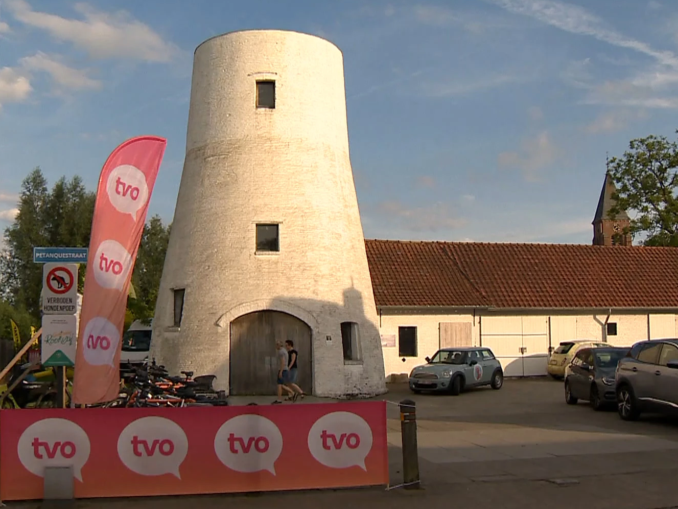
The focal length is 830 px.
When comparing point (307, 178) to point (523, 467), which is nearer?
point (523, 467)

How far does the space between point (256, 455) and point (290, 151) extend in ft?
51.1

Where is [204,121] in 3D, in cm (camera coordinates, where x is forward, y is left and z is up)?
(2530, 407, 401)

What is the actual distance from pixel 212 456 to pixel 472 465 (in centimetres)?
429

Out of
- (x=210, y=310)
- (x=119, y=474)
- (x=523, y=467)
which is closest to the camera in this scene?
(x=119, y=474)

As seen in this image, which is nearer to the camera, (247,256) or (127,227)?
(127,227)

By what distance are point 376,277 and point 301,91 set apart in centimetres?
1021

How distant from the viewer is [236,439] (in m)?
10.1

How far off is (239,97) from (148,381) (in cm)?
1141

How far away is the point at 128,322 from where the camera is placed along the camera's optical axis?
41.7 m

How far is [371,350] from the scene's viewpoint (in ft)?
83.1

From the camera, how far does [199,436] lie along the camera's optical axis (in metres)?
10.0

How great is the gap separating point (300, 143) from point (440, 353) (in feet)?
27.6

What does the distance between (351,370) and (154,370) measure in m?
7.61

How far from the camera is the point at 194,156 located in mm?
25369

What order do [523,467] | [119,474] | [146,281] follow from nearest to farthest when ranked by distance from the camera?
1. [119,474]
2. [523,467]
3. [146,281]

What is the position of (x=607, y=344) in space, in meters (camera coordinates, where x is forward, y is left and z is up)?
(33.43, -10.81, -3.62)

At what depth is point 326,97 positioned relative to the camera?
25.6 m

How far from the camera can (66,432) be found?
9804mm

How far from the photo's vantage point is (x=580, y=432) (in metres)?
16.2

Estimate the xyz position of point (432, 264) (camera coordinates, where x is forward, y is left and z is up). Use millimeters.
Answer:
(34940, -3924, -429)

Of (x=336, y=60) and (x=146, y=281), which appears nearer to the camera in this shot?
(x=336, y=60)

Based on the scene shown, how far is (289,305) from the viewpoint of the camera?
23746 millimetres
